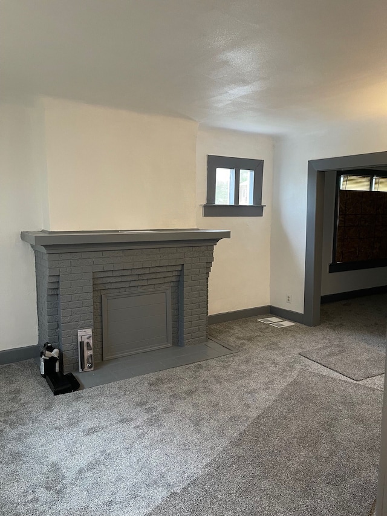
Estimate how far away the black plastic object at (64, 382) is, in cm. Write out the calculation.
Edges: (48, 386), (77, 380)
Actual span ≈ 23.9 cm
Apparent span = √((77 − 48)² + (386 − 380)²) = 30 px
Focal length ≈ 390 px
Depth = focal length × actual span ÷ apparent span = 390 × 23.9 ÷ 30 = 310.7 cm
